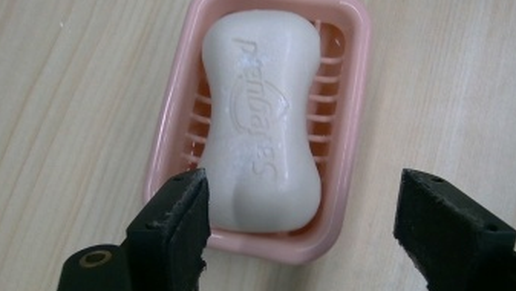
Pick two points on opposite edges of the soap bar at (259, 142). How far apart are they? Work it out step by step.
True size ≈ 8.8 cm
Endpoints: (258, 11), (260, 231)
Size in the image = √((260 - 258)² + (231 - 11)²) = 220 px
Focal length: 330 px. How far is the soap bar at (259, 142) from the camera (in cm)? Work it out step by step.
Distance = focal length · true size / size in the image = 330 · 8.8 / 220 = 13.2 cm
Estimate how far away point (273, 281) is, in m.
0.16
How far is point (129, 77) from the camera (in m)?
0.18
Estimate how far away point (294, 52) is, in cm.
13.0
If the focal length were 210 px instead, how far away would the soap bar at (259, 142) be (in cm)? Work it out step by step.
Distance = focal length · true size / size in the image = 210 · 8.8 / 220 = 8.4 cm
